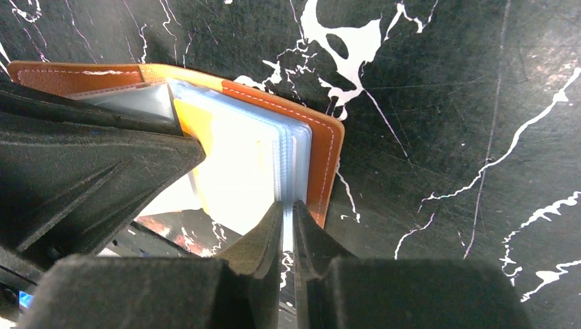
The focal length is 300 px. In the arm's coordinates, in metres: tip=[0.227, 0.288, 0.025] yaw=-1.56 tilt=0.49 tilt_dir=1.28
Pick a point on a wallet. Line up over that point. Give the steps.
Wallet: pixel (75, 81)
Spot straight below the gripper: (297, 189)
Offset right in the image ~ -0.105 m
Offset up in the image ~ 0.050 m
Image right, in the arm's axes = (cos(yaw), sin(yaw)) = (cos(-1.56), sin(-1.56)) = (0.011, -1.000)
Image up, in the arm's axes = (-sin(yaw), cos(yaw)) = (1.000, 0.011)
Move = offset right * image right + offset up * image up = -0.105 * (0.011, -1.000) + 0.050 * (1.000, 0.011) = (0.049, 0.106) m
Goal = tip + move = (0.227, 0.288) + (0.049, 0.106) = (0.276, 0.394) m
Distance to move = sqrt(0.049**2 + 0.106**2) = 0.117 m
Lined up before the move (within 0.02 m)? 0.117 >= 0.02, so no
